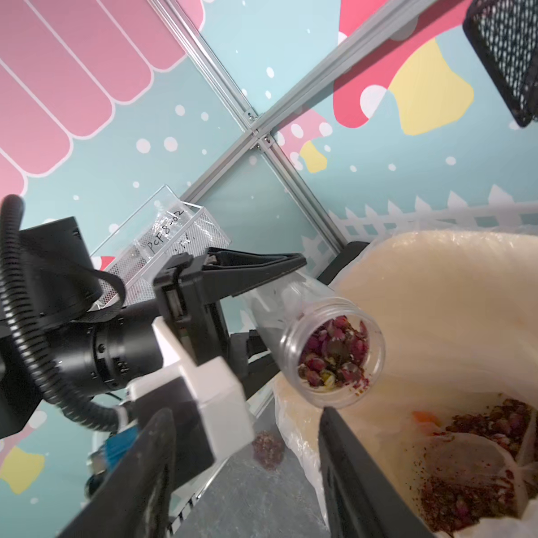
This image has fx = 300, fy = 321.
| fingertips → the thin plastic liner at pixel [529, 314] | 28.7 cm. |
